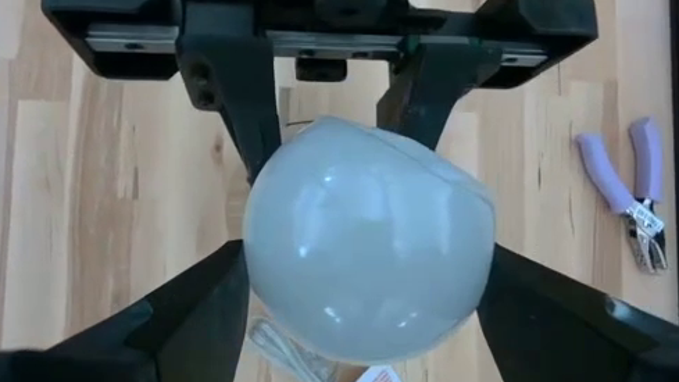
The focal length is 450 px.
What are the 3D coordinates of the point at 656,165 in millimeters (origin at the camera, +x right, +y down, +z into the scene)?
(259, -21, 374)

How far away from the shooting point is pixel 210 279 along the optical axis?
80 mm

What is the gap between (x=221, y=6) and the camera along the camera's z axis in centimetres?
14.1

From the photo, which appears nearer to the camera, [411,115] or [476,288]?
[476,288]

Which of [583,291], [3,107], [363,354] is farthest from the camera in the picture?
[3,107]

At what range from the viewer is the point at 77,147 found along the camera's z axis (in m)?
0.353

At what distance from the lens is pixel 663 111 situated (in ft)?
1.273

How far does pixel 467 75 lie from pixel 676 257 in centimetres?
34.6

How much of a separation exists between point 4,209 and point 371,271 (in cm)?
37.7

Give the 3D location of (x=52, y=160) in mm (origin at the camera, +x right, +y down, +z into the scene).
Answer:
(-234, -25, 351)

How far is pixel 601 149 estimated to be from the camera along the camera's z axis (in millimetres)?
374

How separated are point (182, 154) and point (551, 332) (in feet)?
1.087

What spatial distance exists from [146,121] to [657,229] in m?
0.429

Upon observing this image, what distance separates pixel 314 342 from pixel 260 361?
0.275 m

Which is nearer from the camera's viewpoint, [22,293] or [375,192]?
[375,192]

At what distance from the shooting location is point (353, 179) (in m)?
0.097

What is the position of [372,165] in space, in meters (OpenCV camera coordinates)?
(0.007, -0.006, 0.099)

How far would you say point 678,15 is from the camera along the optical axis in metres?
0.390

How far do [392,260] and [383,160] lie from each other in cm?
2.2

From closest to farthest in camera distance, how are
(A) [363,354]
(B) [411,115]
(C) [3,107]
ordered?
(A) [363,354]
(B) [411,115]
(C) [3,107]

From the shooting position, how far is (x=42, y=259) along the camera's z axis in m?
0.351

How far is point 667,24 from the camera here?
390 millimetres

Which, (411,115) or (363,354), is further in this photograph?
(411,115)
